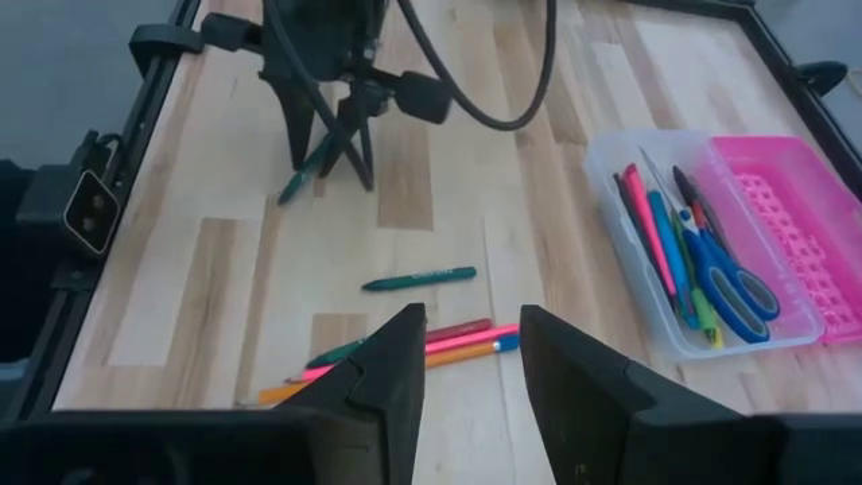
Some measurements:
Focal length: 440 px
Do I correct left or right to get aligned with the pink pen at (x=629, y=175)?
right
